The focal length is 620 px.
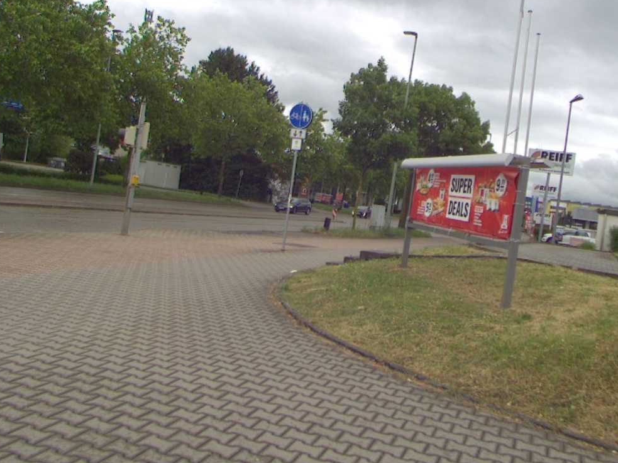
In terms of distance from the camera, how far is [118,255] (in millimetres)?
10761

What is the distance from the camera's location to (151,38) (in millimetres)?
43730

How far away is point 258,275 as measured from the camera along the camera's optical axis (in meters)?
10.3

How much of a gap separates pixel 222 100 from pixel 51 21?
73.5 feet

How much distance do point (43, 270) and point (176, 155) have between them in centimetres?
6898

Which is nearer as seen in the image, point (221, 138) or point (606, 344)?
point (606, 344)

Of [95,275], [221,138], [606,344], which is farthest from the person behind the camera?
[221,138]

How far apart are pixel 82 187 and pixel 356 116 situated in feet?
69.9

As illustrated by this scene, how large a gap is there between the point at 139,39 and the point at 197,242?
31.1 metres

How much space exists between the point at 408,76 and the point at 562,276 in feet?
79.0

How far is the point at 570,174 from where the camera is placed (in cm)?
3983

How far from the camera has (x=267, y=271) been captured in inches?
427

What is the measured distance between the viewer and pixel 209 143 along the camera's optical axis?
57.8 metres

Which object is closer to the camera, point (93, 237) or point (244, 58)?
point (93, 237)

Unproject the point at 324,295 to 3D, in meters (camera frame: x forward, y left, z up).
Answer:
(8.10, -0.21, -0.80)

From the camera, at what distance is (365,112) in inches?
1081

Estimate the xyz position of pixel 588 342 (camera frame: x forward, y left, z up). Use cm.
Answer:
(540, -244, -93)

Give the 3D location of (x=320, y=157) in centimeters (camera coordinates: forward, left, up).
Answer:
(7108, -139, 826)

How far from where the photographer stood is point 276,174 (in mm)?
74358

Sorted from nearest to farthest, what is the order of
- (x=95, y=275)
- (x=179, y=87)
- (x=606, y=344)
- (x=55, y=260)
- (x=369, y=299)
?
(x=606, y=344) → (x=369, y=299) → (x=95, y=275) → (x=55, y=260) → (x=179, y=87)

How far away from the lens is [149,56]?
137 ft

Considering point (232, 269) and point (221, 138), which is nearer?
point (232, 269)

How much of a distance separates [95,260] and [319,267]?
4350 millimetres
